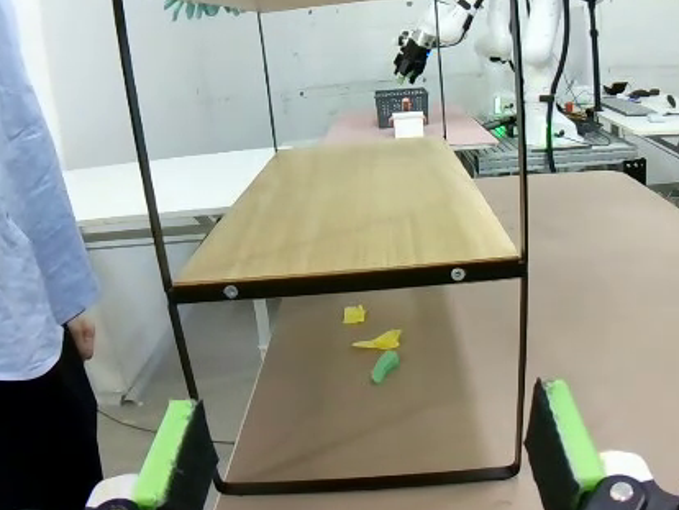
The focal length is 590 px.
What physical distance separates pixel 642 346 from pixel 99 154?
1949 millimetres

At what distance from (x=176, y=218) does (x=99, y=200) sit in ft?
0.966

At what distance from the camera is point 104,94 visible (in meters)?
2.046

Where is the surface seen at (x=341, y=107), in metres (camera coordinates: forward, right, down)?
(3.423, 0.016, -0.873)

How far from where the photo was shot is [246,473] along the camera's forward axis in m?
0.409

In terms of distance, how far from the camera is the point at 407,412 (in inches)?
18.13

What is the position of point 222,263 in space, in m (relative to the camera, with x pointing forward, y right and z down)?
(0.353, -0.071, 0.005)

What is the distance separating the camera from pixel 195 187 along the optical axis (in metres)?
1.295

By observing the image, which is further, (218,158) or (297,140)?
(297,140)

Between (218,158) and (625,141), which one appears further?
(625,141)

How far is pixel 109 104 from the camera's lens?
82.32 inches

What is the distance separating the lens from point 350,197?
0.457 metres

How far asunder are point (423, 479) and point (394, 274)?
0.152m

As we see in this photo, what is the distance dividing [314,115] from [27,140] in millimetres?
2965

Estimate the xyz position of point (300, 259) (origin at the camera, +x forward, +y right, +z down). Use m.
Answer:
(0.344, -0.022, 0.003)

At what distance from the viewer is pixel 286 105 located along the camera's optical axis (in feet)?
11.221

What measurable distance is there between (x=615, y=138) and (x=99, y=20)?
2.003 m

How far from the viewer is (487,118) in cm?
272.6

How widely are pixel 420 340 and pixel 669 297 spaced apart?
10.99 inches

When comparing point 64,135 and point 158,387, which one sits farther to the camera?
point 158,387

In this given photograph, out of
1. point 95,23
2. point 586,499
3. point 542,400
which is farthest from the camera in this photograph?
point 95,23

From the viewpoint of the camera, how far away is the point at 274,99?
3.405 metres

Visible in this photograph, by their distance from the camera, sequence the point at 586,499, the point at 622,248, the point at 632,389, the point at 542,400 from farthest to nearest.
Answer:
the point at 622,248 → the point at 632,389 → the point at 542,400 → the point at 586,499
